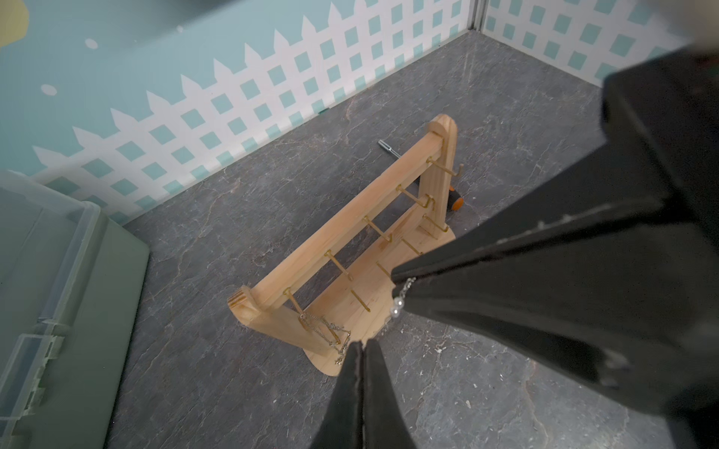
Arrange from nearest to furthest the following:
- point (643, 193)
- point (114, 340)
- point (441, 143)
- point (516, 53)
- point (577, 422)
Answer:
point (643, 193) → point (441, 143) → point (577, 422) → point (114, 340) → point (516, 53)

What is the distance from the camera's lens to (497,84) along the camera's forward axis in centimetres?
52.9

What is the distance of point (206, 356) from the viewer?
34.2cm

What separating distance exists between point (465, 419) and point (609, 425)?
0.14 metres

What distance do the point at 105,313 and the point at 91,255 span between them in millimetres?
74

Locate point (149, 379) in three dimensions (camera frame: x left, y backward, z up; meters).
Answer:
(0.287, -0.338, -0.204)

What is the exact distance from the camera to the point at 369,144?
1.640 ft

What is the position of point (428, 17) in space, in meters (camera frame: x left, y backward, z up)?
(-0.163, -0.620, 0.462)

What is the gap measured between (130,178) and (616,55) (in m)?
0.97

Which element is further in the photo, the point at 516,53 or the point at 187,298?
the point at 516,53

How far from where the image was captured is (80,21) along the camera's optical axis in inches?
13.35

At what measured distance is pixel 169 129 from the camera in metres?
0.47

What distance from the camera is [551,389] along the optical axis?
10.56 inches

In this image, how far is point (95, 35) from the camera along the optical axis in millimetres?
353

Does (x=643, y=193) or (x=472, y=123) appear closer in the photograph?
(x=643, y=193)

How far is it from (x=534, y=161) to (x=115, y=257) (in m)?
0.67

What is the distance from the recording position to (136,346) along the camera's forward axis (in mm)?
363
